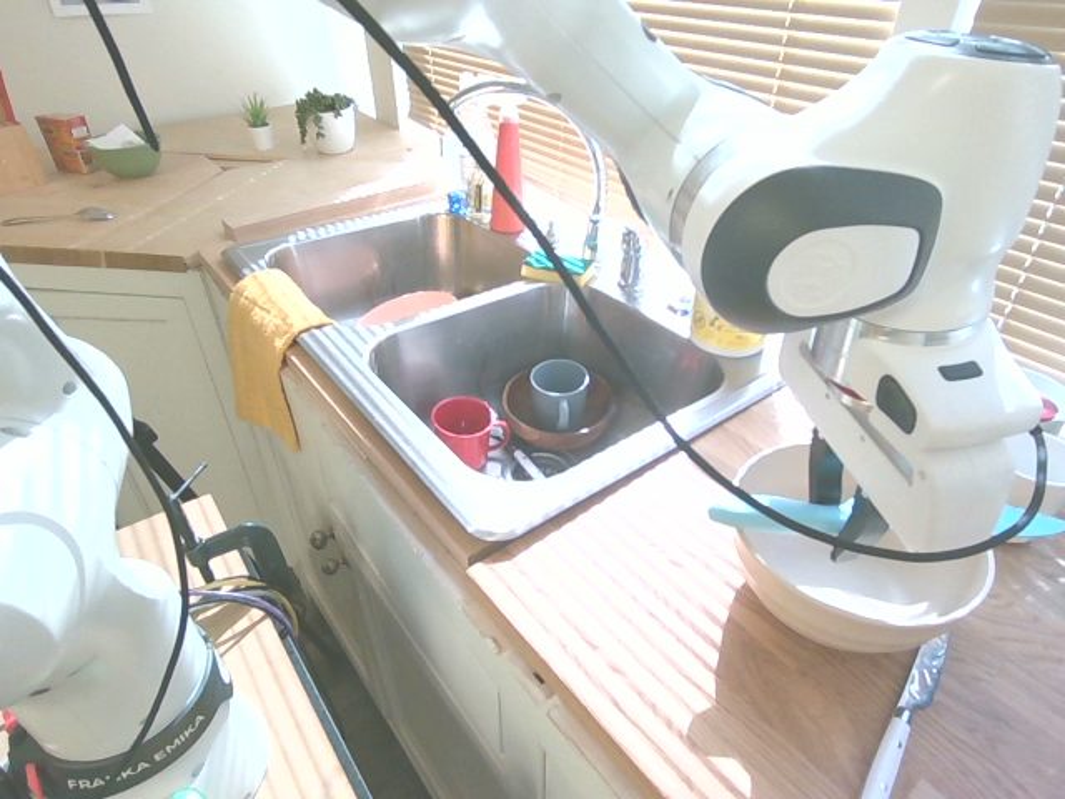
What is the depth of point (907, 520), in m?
0.38
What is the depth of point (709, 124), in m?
0.34
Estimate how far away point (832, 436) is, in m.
0.45
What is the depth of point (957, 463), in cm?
33.3
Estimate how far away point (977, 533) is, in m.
0.35
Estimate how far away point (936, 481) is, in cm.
33.6
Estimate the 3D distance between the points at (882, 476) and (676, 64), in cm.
27.0
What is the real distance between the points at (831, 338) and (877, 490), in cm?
10.2
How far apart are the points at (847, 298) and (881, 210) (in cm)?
4.2
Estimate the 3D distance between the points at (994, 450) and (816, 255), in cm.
15.1
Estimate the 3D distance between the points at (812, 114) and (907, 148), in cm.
4.4
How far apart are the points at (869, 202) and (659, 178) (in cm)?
11.7
